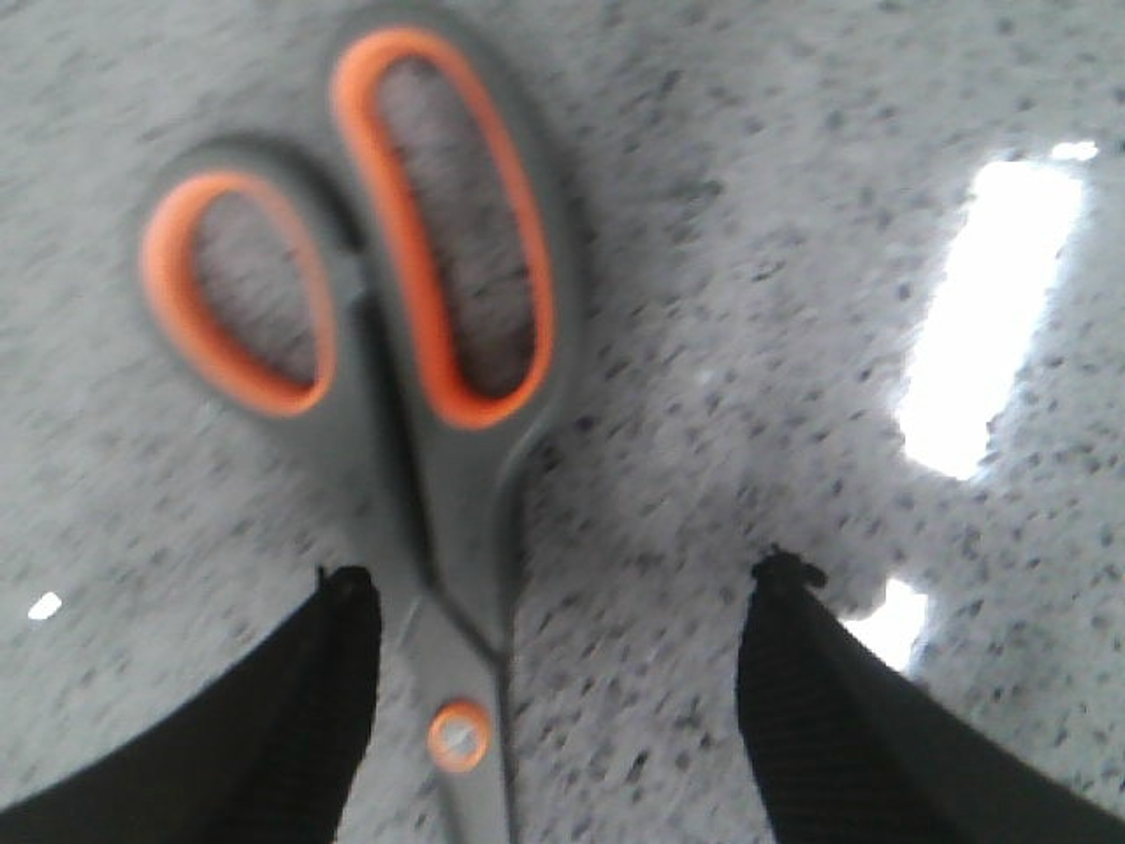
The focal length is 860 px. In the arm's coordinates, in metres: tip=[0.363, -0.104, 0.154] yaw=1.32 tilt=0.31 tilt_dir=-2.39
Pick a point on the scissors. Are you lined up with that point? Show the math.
Scissors: pixel (424, 452)
Going straight down, the gripper lands at: (611, 539)
Error right in the picture ≈ -0.032 m
Error up in the picture ≈ 0.015 m
Picture right, in the arm's axes = (cos(yaw), sin(yaw)) = (cos(1.32), sin(1.32)) = (0.248, 0.969)
Picture up, in the arm's axes = (-sin(yaw), cos(yaw)) = (-0.969, 0.248)
Move = error right * picture right + error up * picture up = -0.032 * (0.248, 0.969) + 0.015 * (-0.969, 0.248) = (-0.022, -0.027) m
Goal = tip + move = (0.363, -0.104) + (-0.022, -0.027) = (0.341, -0.131) m
Length of the move = sqrt((-0.022)^2 + (-0.027)^2) = 0.035 m
Lined up (within 0.02 m)? 0.035 >= 0.02, so no
